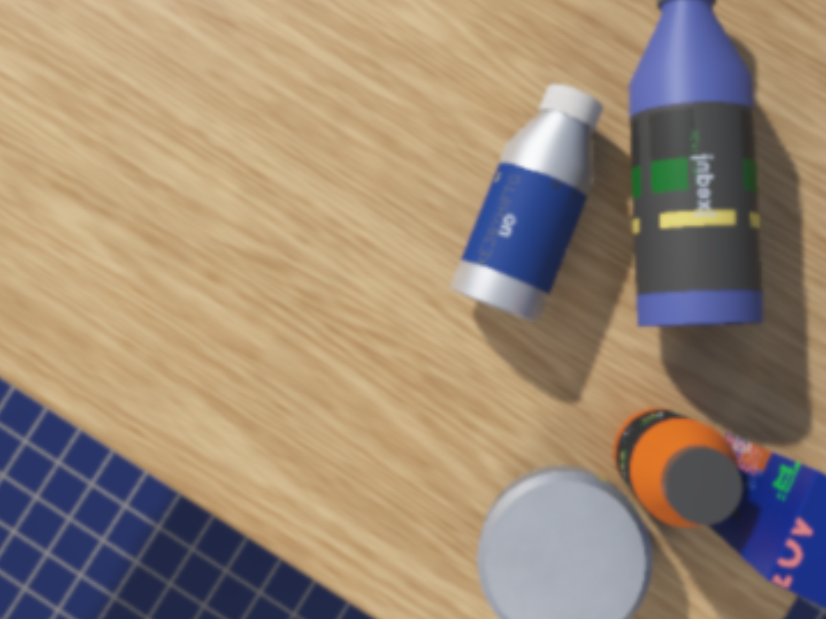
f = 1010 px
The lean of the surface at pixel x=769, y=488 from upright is 0 deg.
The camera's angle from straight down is 6 deg.
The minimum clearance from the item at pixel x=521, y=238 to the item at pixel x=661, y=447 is 2.7 inches.
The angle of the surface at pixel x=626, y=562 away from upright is 90 deg.
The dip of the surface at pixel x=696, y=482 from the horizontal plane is 0 deg.
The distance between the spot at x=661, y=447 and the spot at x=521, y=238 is 4.8 inches.
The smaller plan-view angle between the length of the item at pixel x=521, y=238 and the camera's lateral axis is 68 deg.
